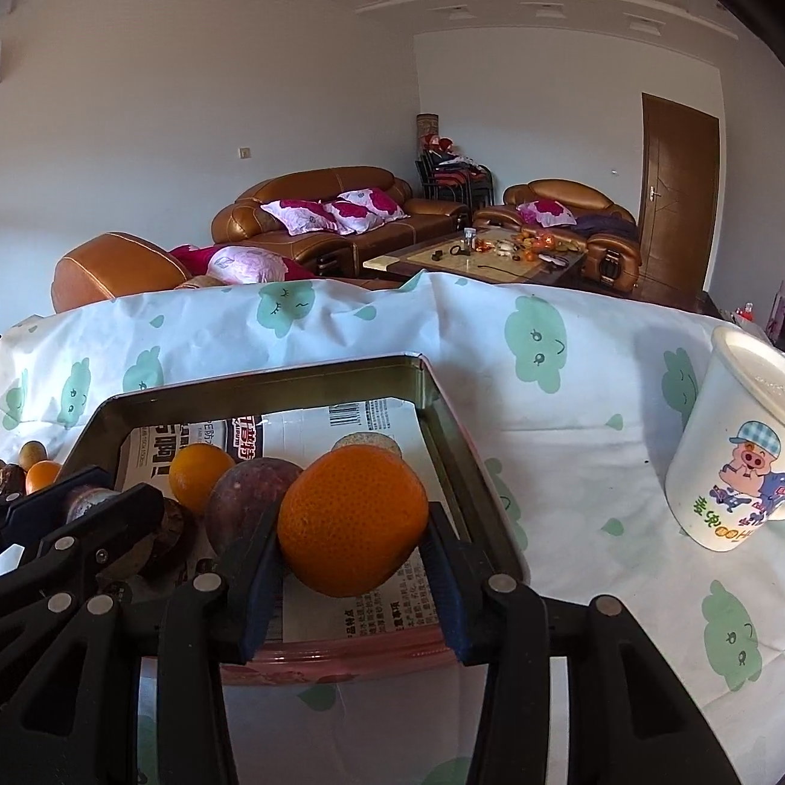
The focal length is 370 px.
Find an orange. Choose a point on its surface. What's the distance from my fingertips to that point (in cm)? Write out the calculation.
Where the fingertips would meet: at (353, 518), depth ≈ 12.9 cm
Orange: at (354, 513), depth ≈ 9.3 cm
Forward = object depth - fingertip depth = 9.3 - 12.9 = -3.6 cm
Right of the fingertips ≈ 0.0 cm
Down from the fingertips ≈ -1.2 cm
Straight-line distance = sqrt(forward^2 + right^2 + down^2) = sqrt((-3.6)^2 + 0.0^2 + (-1.2)^2) = 3.8 cm
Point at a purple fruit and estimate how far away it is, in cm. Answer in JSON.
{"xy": [257, 483], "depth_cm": 13.2}
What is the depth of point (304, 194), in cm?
240.1
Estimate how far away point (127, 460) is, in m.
0.208
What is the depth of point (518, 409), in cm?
21.5
